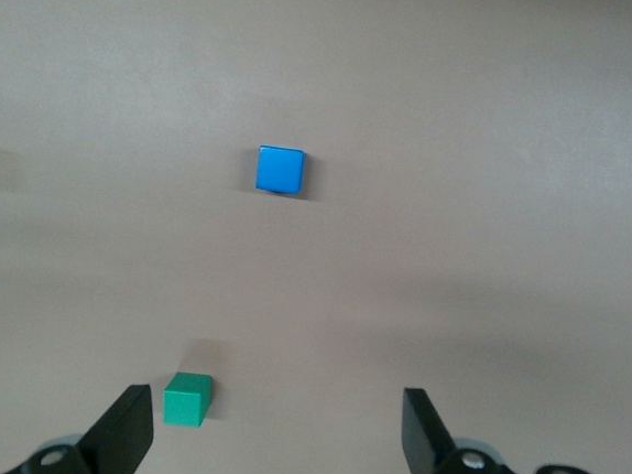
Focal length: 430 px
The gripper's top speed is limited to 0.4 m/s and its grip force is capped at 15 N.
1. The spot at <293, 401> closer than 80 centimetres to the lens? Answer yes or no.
Yes.
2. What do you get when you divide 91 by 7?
13
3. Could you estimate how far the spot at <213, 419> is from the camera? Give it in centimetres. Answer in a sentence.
From the viewpoint of this photo, the spot at <213, 419> is 59.4 centimetres away.
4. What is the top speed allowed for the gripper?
The gripper's top speed is 0.4 m/s.
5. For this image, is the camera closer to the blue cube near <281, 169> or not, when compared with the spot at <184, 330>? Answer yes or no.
Yes.
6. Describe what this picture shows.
A blue cube and a teal green cube rest on a plain greyish-beige surface, with the dark fingers of a gripper at the bottom edge.
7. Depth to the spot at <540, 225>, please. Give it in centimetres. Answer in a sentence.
The spot at <540, 225> lies at roughly 54.0 centimetres from the camera.
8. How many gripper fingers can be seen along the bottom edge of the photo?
Two gripper fingers can be seen.
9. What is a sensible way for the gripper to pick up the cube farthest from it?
Grip it gently by two opposite sides.
